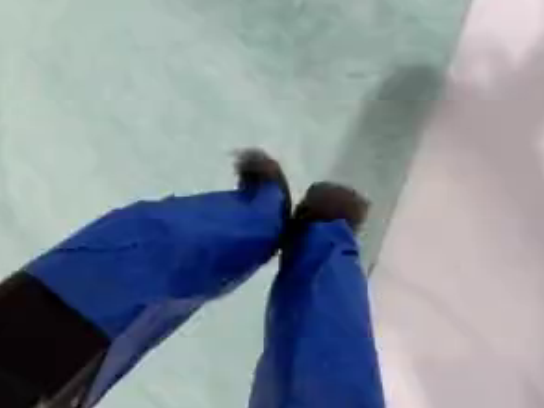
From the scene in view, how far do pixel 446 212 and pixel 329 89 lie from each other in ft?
0.178

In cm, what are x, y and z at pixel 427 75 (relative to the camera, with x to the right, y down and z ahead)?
(4.6, -3.8, 27.2)

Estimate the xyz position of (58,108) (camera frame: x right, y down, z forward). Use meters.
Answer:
(-0.082, -0.036, 0.357)

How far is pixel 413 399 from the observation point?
28.9 centimetres

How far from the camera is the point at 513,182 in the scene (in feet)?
0.868

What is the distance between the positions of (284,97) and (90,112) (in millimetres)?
85

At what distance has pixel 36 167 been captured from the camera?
1.218 ft

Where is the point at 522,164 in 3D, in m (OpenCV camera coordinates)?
(0.072, -0.011, 0.263)

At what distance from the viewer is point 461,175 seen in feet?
0.895

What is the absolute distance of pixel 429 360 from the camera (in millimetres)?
285

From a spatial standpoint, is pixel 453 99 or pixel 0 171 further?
pixel 0 171

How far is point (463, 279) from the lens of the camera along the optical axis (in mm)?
276

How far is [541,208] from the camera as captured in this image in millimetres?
261

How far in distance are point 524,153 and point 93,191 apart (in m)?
0.170

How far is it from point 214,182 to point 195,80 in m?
0.036

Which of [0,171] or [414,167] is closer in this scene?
[414,167]

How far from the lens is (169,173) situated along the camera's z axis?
1.094ft

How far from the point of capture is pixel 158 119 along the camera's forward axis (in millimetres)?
333

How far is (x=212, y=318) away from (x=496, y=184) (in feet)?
0.397

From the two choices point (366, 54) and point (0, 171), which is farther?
point (0, 171)

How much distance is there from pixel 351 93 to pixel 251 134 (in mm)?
41
